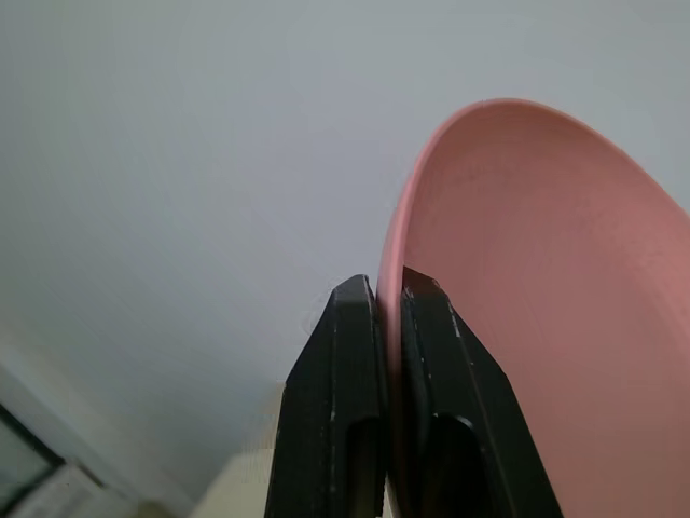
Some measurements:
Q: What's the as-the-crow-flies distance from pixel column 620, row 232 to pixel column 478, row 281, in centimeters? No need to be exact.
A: 9 cm.
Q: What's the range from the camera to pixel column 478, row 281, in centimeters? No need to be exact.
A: 14 cm.
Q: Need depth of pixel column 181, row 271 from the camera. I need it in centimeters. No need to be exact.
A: 93 cm.
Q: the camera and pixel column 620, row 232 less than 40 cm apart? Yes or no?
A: Yes.
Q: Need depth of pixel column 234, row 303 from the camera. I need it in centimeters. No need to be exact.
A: 90 cm.
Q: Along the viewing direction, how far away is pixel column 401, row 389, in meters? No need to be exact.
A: 0.07 m.
